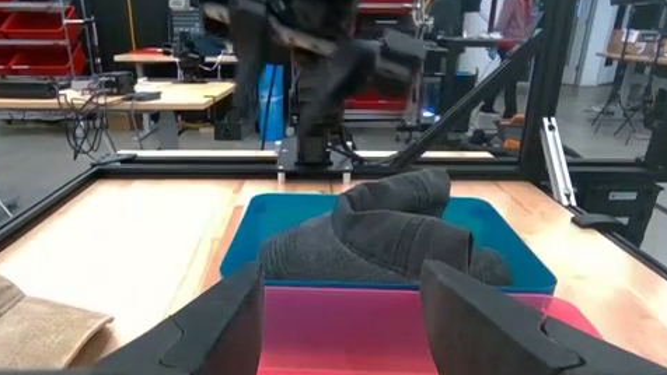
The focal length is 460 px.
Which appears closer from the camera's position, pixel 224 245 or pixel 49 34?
pixel 224 245

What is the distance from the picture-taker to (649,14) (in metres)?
3.892

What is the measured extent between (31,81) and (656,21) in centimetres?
450.5

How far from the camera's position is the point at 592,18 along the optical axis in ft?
13.734

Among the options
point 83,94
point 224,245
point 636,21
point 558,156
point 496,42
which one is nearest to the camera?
point 224,245

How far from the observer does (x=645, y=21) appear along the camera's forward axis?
391.6cm

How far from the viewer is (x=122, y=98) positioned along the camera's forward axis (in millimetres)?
2053

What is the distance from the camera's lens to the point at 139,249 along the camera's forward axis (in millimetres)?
547

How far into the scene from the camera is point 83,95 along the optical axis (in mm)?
2057

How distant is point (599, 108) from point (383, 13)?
2.110m

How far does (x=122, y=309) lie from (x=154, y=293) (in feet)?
0.128

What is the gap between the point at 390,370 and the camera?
0.348m

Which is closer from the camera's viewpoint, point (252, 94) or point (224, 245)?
point (252, 94)

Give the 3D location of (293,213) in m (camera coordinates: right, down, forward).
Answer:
(-0.046, 0.030, 0.510)

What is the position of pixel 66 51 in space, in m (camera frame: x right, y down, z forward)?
(-2.407, -1.232, 3.963)

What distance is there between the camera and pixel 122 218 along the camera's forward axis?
0.637 meters

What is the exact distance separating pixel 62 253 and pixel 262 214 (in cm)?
26.0
